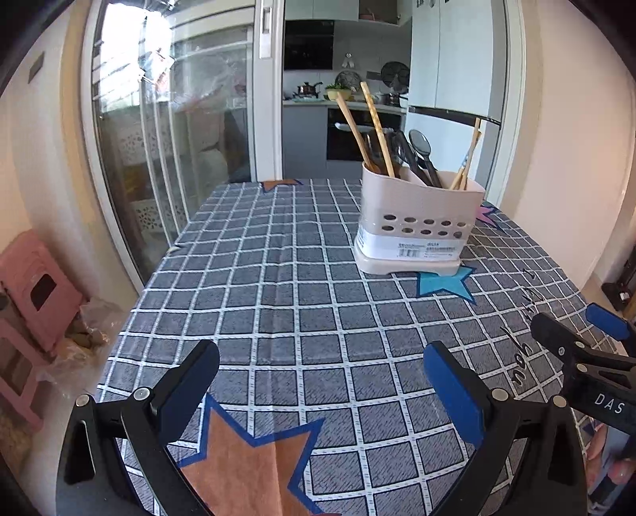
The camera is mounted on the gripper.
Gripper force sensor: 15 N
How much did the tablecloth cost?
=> Can't tell from the photo
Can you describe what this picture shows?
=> Black gripper jaws with blue pads reach over a table with a star-patterned checked cloth and a holder full of utensils, with a kitchen visible through a doorway behind.
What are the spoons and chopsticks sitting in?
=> A light-coloured plastic holder with holes
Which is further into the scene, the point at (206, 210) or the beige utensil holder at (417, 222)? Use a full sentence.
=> Of the point at (206, 210) and the beige utensil holder at (417, 222), the one farther from the camera is the point at (206, 210).
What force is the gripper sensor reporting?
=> The gripper force sensor reports 15 N.
